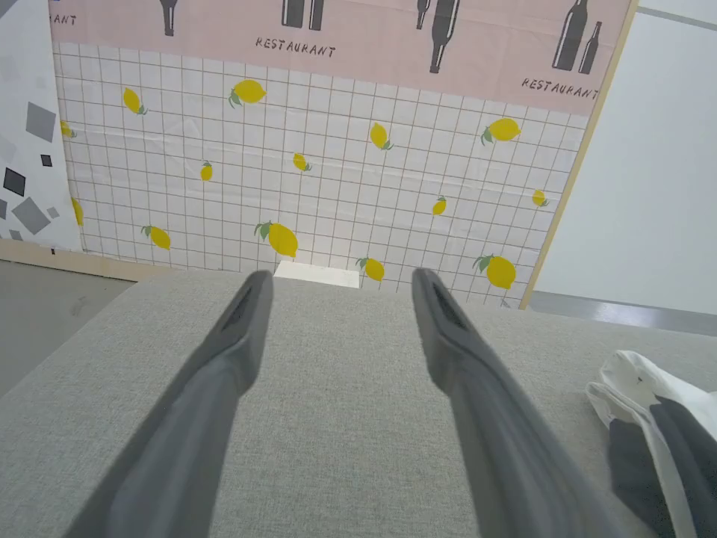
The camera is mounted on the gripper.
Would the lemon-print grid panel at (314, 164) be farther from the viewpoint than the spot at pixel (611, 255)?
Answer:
Nope.
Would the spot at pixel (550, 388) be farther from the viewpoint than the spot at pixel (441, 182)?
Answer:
Nope.
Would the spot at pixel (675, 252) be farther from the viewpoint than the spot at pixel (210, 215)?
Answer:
Yep.
